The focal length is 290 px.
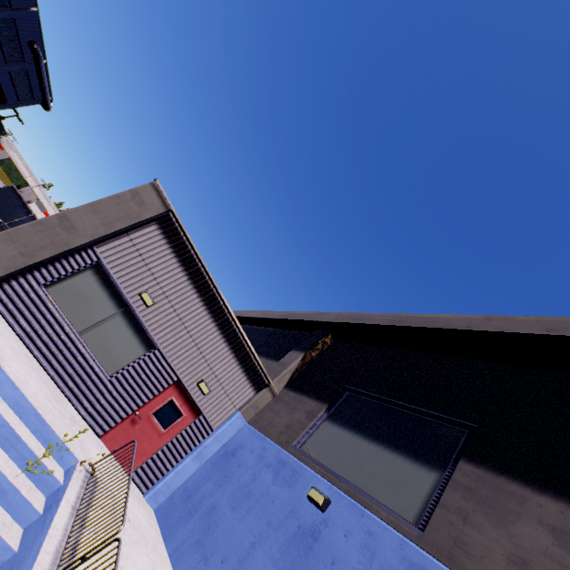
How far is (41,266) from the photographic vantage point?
7691 millimetres

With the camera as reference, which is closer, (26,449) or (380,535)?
(26,449)

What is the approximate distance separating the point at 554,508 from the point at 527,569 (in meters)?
1.06

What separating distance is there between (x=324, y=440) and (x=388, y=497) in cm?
240

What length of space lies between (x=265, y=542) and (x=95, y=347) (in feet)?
21.5

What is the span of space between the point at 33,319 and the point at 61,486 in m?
4.36

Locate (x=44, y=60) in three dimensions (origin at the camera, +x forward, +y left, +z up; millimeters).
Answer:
(37969, 30698, 28709)

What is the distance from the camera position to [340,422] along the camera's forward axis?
28.0ft

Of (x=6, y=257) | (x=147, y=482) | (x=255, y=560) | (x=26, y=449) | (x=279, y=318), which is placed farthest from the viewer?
(x=279, y=318)

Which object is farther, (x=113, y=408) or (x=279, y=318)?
(x=279, y=318)

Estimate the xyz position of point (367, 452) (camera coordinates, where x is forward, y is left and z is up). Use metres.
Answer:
(7.21, -2.04, -4.15)

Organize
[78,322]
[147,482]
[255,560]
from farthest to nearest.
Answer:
[147,482] > [78,322] > [255,560]

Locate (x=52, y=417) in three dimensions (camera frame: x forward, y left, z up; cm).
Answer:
(591, 466, -265)

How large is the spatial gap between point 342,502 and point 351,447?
148 cm

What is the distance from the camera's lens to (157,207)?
361 inches

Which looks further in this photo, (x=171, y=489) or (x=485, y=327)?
(x=171, y=489)

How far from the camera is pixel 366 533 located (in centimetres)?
551

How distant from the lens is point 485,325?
7.74m

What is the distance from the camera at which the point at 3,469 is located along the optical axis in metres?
4.44

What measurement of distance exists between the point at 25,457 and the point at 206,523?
460 cm

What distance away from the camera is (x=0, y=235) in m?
7.13

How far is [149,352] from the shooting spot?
29.6 feet

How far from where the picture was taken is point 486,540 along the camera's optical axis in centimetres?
465
